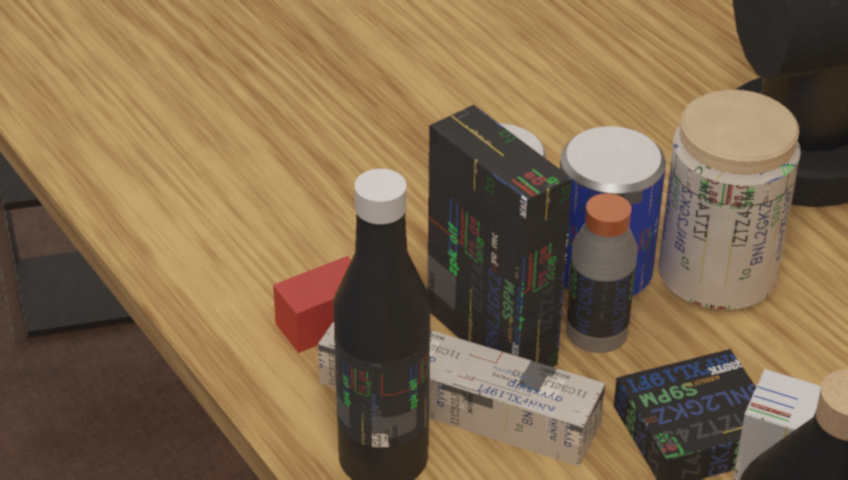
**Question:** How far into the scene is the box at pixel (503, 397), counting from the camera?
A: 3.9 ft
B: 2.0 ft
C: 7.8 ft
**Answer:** A

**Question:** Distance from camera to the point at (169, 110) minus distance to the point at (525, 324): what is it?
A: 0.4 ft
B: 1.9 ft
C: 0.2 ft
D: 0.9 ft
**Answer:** D

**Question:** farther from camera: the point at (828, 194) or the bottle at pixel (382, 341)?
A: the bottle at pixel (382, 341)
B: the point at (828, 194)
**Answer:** B

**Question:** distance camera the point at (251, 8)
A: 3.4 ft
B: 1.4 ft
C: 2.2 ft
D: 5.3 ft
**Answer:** D

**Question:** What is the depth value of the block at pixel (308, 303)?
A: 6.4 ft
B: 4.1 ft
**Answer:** B

